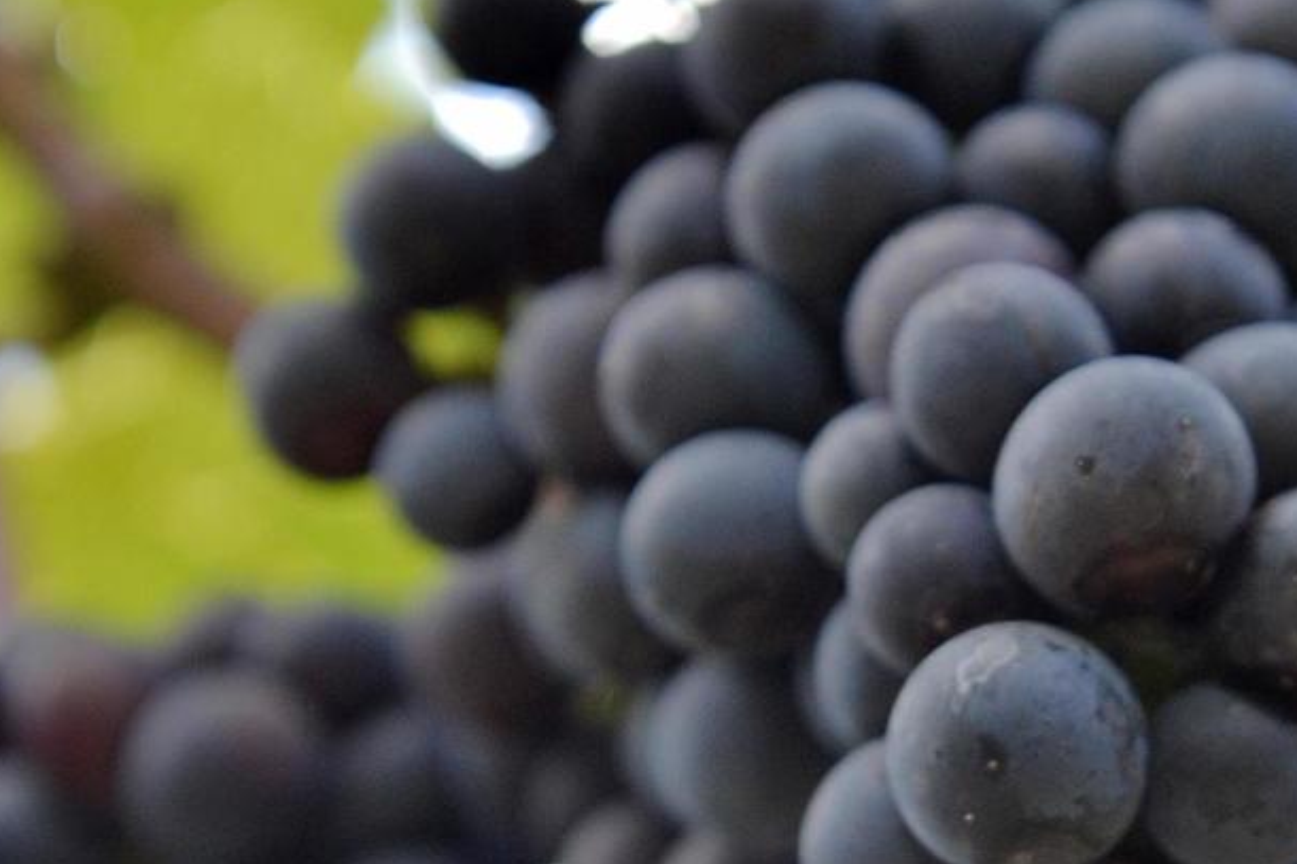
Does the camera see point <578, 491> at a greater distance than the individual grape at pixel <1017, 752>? Yes
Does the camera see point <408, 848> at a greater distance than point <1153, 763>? Yes
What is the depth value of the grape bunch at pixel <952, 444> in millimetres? 280 mm
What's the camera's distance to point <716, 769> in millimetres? 302 mm
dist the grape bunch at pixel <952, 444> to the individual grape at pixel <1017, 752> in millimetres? 27 mm
